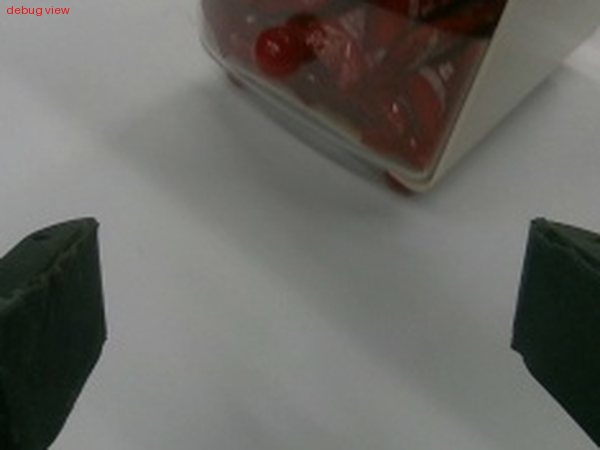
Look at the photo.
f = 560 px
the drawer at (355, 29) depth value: 17.7cm
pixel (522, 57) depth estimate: 19.6cm
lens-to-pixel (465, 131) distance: 19.2cm
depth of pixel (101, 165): 22.2cm
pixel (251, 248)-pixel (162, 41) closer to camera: Pixel (251, 248)
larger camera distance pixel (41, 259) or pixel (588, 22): Pixel (588, 22)
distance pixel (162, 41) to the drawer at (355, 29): 13.7cm
